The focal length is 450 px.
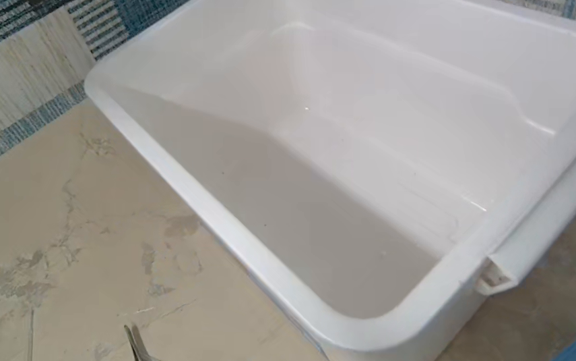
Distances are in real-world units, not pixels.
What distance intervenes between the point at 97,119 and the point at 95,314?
0.958 ft

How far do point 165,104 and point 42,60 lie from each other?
0.38 m

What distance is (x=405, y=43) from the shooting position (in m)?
0.38

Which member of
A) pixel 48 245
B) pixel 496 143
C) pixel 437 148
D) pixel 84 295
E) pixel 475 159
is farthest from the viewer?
pixel 48 245

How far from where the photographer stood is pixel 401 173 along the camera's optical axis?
1.489ft

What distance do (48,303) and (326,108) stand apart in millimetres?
353

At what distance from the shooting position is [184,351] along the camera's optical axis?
391mm

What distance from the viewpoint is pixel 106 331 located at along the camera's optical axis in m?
0.42

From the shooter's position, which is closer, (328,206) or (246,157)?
(328,206)

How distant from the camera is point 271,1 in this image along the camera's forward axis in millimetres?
452

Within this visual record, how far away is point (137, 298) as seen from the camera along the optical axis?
43.2 cm

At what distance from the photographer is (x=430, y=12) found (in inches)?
13.60

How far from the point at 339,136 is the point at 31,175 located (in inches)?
15.91

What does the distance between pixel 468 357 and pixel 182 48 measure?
1.098 ft

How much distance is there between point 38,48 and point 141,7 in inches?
6.79

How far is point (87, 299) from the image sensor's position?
0.44m

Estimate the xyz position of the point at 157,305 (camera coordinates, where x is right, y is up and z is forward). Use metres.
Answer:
(-0.123, -0.109, 0.424)

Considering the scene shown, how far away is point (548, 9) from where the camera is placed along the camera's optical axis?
521 millimetres

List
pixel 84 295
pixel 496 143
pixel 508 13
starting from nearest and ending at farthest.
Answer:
pixel 508 13 → pixel 496 143 → pixel 84 295

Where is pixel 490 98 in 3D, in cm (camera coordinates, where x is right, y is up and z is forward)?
(14.8, 5.7, 34.5)

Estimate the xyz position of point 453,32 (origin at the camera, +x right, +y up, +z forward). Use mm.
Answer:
(120, 101, 340)

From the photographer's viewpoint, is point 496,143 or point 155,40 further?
point 155,40
